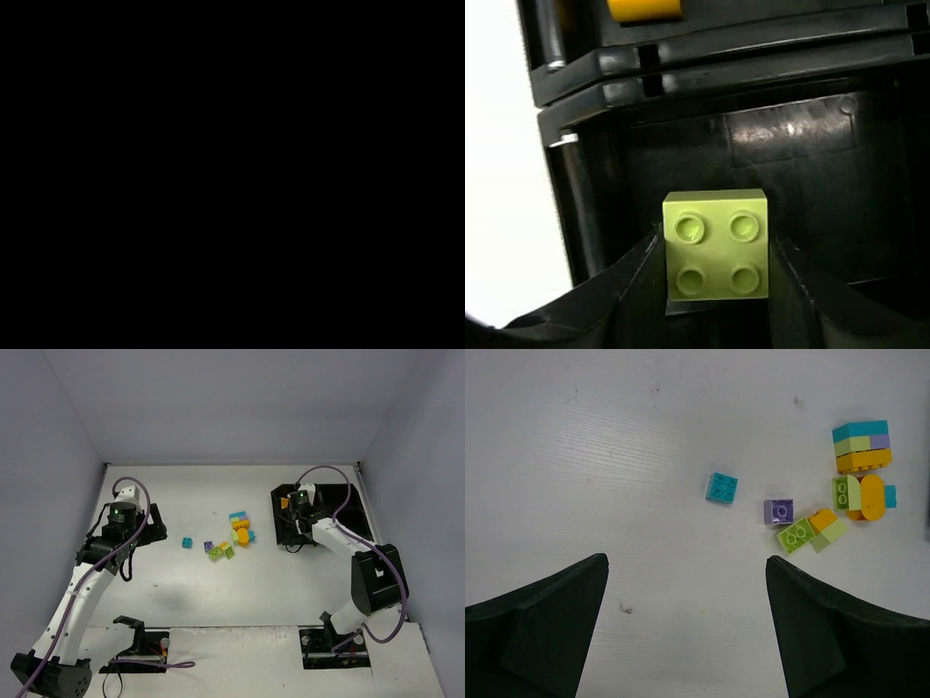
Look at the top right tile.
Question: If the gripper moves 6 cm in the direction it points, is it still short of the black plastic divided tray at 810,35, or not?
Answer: no

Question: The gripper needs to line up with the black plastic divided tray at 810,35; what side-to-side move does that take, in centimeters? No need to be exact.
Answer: right 3

